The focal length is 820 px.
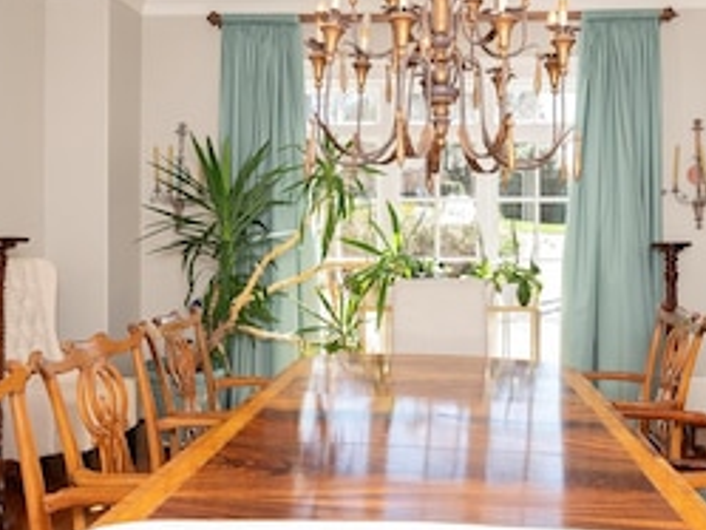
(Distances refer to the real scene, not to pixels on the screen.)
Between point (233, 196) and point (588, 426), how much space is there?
10.3 ft

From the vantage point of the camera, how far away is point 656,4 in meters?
4.78

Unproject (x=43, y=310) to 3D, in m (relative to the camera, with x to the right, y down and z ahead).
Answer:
(-1.53, 0.23, 4.27)

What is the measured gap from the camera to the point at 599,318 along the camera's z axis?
4.75 meters

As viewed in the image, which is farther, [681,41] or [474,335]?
[681,41]

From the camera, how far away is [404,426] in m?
2.00

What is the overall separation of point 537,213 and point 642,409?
107 inches

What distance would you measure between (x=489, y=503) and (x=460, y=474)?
6.6 inches

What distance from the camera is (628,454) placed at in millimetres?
1764

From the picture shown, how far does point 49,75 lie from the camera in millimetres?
4791

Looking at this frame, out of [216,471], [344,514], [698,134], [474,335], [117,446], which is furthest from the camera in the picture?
[698,134]

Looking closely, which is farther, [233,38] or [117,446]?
[233,38]

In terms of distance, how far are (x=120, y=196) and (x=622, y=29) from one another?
3127 mm

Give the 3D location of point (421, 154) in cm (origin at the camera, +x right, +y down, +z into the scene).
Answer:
(19, -30, 222)

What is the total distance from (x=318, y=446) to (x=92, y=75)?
3.56 meters

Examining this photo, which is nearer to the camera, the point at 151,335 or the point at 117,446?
the point at 117,446

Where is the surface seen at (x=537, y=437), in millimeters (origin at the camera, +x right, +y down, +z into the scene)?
(436, 403, 1898)

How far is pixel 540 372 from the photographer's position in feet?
9.00

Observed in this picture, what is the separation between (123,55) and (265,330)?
1.82 m

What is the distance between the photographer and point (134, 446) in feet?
15.6

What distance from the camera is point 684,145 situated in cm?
480

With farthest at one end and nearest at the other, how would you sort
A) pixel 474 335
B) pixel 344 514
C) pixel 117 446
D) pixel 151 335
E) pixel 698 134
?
pixel 698 134, pixel 474 335, pixel 151 335, pixel 117 446, pixel 344 514

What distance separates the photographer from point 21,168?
457 cm
